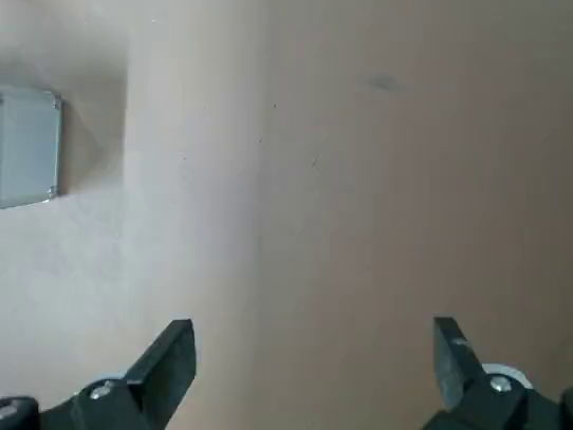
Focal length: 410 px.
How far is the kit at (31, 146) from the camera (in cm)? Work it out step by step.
Real size ≈ 15.7 cm
Endpoints: (31, 88), (31, 203)
Size in pixels = 203 − 88 = 115 px
Depth = focal length × real size / size in pixels = 410 × 15.7 / 115 = 56.0 cm
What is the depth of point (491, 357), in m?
0.62
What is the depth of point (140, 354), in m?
0.64
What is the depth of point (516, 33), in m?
0.58
